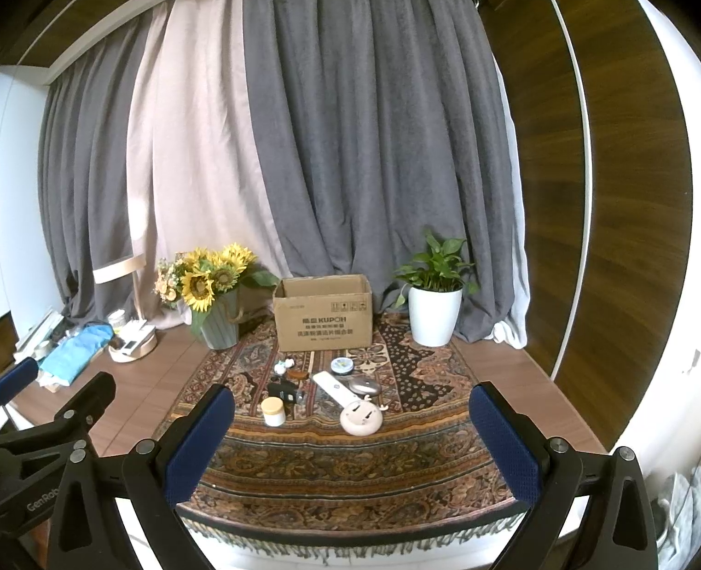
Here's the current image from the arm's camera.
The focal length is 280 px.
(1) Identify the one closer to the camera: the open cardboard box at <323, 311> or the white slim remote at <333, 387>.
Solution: white slim remote
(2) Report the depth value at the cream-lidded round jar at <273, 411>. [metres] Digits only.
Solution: 0.431
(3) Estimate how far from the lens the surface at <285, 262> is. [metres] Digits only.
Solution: 0.853
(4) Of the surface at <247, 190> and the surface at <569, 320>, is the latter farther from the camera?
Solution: No
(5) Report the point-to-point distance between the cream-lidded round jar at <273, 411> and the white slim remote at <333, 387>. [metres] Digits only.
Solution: 0.139
